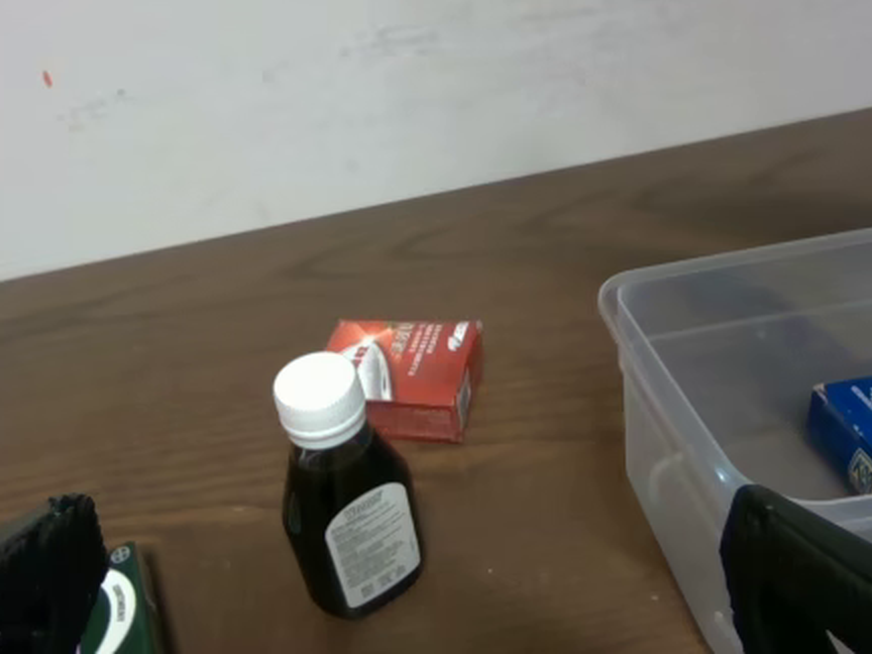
Of the two, the white cap at x=317, y=384 and the red box at x=416, y=358, the farther is the red box.
The white cap at x=317, y=384 measures 2.9cm across.
The red box at x=416, y=358 and the white cap at x=317, y=384 sit about 13.4cm from each other.
